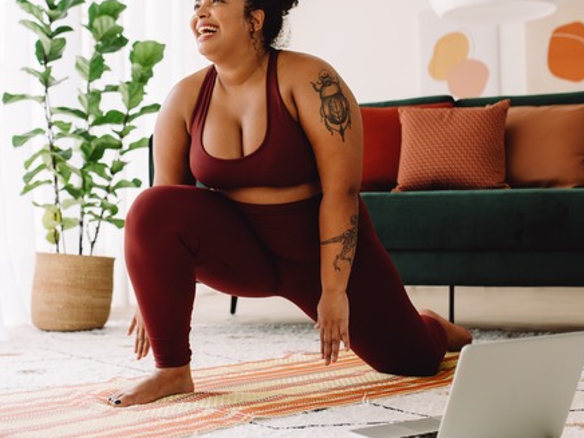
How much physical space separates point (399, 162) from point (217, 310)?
121 cm

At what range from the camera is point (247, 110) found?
163 cm

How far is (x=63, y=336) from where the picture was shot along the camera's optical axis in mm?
2783

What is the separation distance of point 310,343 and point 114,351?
617 millimetres

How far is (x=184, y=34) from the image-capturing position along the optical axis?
4.85 m

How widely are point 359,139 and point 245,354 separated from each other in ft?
3.15

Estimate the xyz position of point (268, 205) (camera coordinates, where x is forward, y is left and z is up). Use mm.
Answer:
(1648, 48, 27)

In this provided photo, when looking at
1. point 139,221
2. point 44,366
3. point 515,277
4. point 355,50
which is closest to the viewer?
point 139,221

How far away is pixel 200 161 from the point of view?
1.65 meters

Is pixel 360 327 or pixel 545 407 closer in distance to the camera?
pixel 545 407

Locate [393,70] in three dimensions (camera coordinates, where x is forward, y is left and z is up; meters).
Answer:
(5.85, -0.71, 1.05)

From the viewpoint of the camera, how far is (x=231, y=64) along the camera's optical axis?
163cm

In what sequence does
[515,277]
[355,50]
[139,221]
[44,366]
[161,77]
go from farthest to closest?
[355,50]
[161,77]
[515,277]
[44,366]
[139,221]

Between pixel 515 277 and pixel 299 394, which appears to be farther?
pixel 515 277

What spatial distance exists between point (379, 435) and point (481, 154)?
1.96m

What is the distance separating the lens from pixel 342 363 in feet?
6.91

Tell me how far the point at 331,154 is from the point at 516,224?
1.25 metres

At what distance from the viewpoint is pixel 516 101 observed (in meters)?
3.48

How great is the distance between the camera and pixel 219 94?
66.2 inches

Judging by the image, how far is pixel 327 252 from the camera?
5.16 ft

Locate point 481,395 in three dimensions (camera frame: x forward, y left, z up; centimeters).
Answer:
(116, -26, -24)

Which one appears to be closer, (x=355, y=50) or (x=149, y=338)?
(x=149, y=338)

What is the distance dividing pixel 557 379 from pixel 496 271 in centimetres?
144
